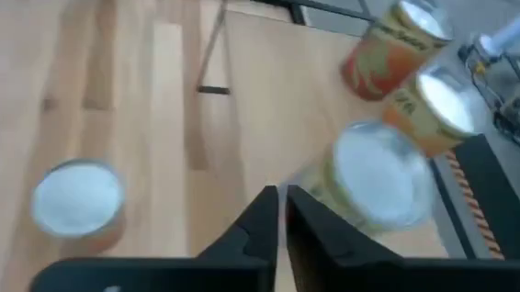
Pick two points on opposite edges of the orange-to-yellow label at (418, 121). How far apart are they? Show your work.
Actual size ≈ 6.2 cm
Endpoints: (393, 93), (444, 150)
Size in pixels = sqrt((444 - 393)^2 + (150 - 93)^2) = 76 px
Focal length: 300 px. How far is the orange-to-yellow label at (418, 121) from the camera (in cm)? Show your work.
Distance from the camera = focal length * actual size / size in pixels = 300 * 6.2 / 76 = 24.5 cm
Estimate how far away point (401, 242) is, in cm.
27.1
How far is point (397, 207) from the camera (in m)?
0.163
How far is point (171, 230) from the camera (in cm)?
35.5
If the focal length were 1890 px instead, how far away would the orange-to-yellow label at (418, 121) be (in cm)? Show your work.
Distance from the camera = focal length * actual size / size in pixels = 1890 * 6.2 / 76 = 154.2 cm
